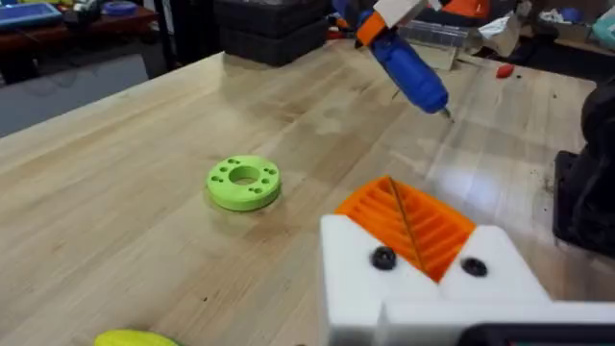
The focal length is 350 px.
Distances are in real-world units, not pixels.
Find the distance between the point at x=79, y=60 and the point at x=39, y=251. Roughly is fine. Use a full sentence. The point at x=79, y=60 and the point at x=39, y=251 are 1325 mm apart.
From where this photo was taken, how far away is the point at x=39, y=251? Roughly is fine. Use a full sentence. From where the picture was taken, the point at x=39, y=251 is about 353 mm away.
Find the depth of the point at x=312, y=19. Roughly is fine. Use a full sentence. Judging by eye, the point at x=312, y=19 is 823 mm from the camera.
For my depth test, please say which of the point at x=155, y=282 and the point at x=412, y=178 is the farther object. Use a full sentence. Depth comparison of the point at x=155, y=282 and the point at x=412, y=178: the farther is the point at x=412, y=178.
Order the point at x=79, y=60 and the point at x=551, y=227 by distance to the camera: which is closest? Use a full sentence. Of the point at x=79, y=60 and the point at x=551, y=227, nearest the camera position is the point at x=551, y=227.
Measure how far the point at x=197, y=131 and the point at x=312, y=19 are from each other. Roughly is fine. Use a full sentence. The direct distance between the point at x=197, y=131 and the point at x=312, y=19 works out to 448 mm.
